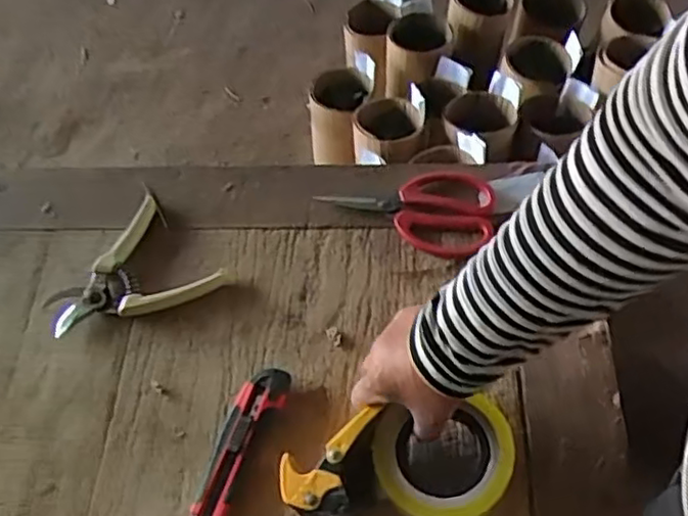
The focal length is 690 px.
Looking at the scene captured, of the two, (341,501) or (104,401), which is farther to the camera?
(104,401)

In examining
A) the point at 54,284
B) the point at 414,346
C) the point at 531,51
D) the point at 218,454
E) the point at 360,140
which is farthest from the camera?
the point at 531,51

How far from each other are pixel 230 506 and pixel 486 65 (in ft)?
3.61

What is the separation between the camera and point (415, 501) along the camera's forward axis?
0.52 m

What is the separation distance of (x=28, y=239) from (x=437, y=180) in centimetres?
43.7

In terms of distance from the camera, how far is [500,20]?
1407mm

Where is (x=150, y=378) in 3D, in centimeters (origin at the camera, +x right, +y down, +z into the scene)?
(-17.9, 11.2, 64.1)

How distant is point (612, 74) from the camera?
122.1 centimetres

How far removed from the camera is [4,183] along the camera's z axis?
2.579ft

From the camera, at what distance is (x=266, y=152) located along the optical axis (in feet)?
5.71

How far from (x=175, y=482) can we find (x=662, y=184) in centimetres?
45.6

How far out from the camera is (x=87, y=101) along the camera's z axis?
5.713ft

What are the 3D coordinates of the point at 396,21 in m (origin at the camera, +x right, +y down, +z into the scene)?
(0.106, -0.477, 1.406)

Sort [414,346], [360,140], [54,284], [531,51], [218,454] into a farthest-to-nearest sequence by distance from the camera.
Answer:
[531,51]
[360,140]
[54,284]
[218,454]
[414,346]

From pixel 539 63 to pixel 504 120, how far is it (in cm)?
19.5

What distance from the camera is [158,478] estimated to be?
1.957ft

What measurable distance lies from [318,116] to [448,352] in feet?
3.03

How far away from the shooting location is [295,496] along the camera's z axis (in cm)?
51.6

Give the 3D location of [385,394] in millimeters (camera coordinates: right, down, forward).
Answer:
(33, 107, 533)

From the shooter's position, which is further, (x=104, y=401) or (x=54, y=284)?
(x=54, y=284)

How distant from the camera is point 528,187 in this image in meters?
0.73

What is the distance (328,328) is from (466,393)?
7.38 inches

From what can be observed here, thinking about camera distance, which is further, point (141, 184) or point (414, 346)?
point (141, 184)
